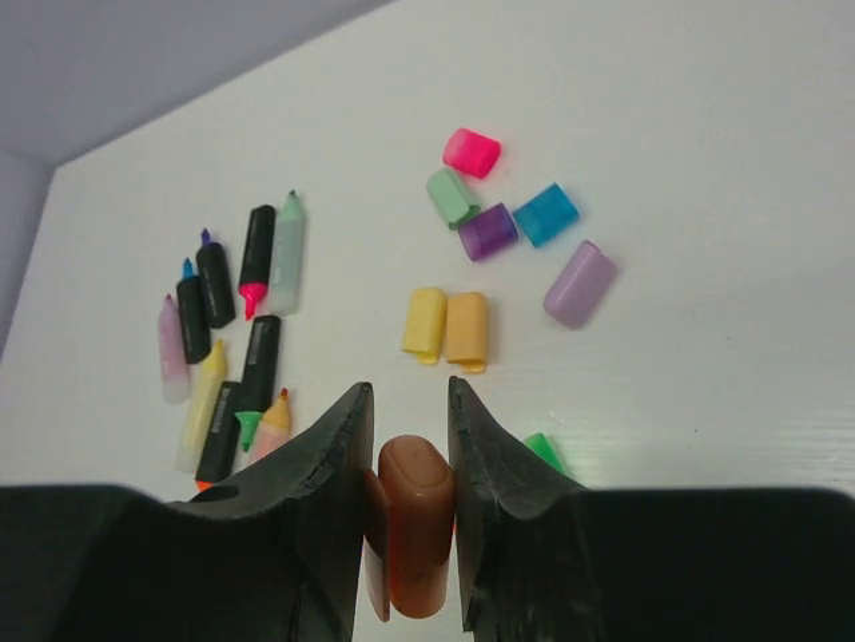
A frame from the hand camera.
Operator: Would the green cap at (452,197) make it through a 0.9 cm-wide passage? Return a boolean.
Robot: false
